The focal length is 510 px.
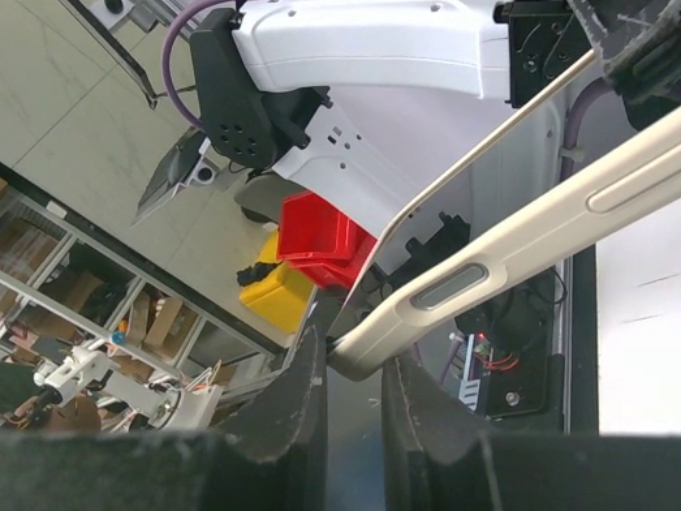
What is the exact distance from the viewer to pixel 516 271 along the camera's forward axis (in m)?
0.091

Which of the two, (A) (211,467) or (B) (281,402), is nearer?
(A) (211,467)

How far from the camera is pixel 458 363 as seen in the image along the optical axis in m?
0.616

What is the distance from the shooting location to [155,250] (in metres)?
2.693

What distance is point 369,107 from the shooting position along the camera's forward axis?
77.0cm

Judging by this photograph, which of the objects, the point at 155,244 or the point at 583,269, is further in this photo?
the point at 155,244

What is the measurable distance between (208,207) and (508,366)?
8.523ft

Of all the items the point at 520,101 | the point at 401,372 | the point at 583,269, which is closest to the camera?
the point at 401,372

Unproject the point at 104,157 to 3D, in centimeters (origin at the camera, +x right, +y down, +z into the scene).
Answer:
(-118.7, -49.4, 263.4)

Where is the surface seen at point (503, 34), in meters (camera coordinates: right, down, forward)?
(0.083, -0.112, 0.259)

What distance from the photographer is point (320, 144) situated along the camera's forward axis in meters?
0.408

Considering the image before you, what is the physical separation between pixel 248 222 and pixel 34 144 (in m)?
1.129

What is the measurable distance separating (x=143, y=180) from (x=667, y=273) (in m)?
2.657

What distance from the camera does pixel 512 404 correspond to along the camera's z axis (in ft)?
1.673

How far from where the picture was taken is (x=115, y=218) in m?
2.601

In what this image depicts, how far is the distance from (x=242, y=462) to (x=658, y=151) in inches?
2.67

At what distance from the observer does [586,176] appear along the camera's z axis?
76 millimetres

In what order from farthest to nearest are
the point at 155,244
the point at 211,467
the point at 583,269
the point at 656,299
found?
the point at 155,244 → the point at 583,269 → the point at 656,299 → the point at 211,467

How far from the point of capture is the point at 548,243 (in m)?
0.085

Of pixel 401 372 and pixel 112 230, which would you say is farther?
pixel 112 230

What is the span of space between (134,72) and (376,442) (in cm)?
57.5

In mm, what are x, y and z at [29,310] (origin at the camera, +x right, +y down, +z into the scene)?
(-1539, 276, 2557)

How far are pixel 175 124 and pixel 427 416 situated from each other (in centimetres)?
306.3
